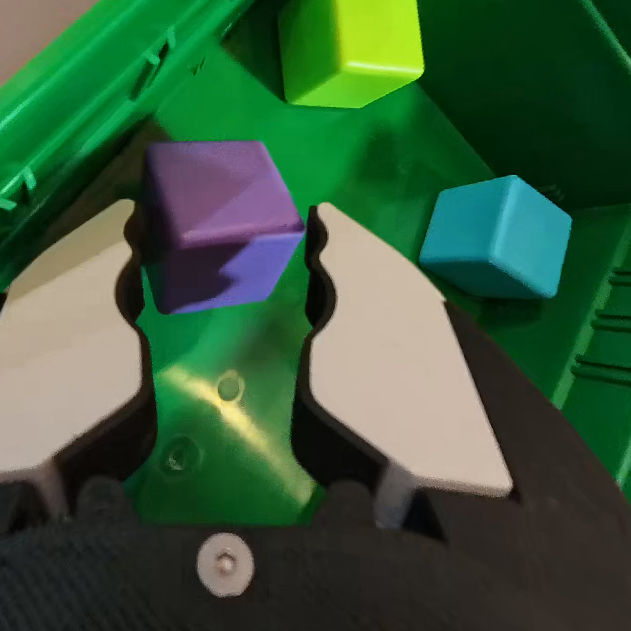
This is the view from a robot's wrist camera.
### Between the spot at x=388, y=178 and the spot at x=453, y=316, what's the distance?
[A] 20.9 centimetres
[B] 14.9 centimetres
B

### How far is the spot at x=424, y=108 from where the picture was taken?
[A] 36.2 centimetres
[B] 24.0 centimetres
B

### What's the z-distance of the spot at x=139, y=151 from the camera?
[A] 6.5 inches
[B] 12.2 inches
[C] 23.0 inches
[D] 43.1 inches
A

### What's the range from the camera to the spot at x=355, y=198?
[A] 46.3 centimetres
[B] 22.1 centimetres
B

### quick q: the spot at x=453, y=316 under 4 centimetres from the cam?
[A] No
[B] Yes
A

